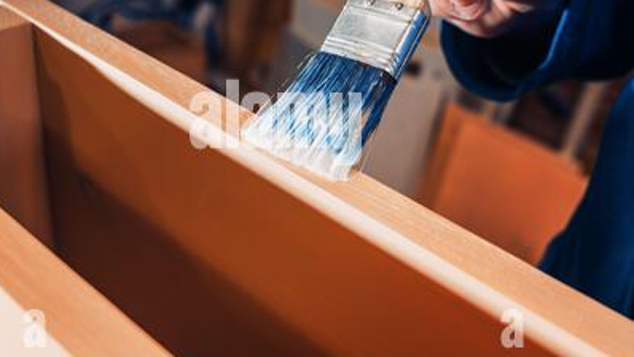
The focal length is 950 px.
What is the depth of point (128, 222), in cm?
50.1
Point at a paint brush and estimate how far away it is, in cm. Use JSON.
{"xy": [351, 69], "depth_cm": 44.6}
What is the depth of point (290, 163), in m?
0.41
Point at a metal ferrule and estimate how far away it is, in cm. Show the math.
Position in the image: (376, 34)
Endpoints: (330, 32), (422, 34)
Size in the image = √((422 - 330)² + (34 - 32)²) = 92 px
Real size ≈ 4.4 cm
Distance from the camera = focal length × real size / size in the image = 950 × 4.4 / 92 = 45.4 cm
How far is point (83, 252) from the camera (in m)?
0.55
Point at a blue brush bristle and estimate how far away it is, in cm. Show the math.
Position in the image: (324, 115)
Endpoints: (265, 149), (389, 75)
Size in the image = √((389 - 265)² + (149 - 75)²) = 144 px
Real size ≈ 6.4 cm
Distance from the camera = focal length × real size / size in the image = 950 × 6.4 / 144 = 42.2 cm
